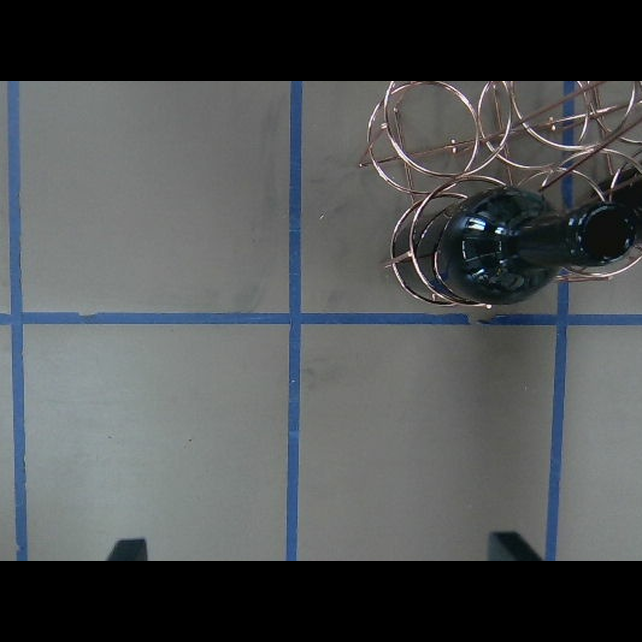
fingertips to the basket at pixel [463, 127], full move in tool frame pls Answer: right by 152 mm, then up by 214 mm, then forward by 340 mm
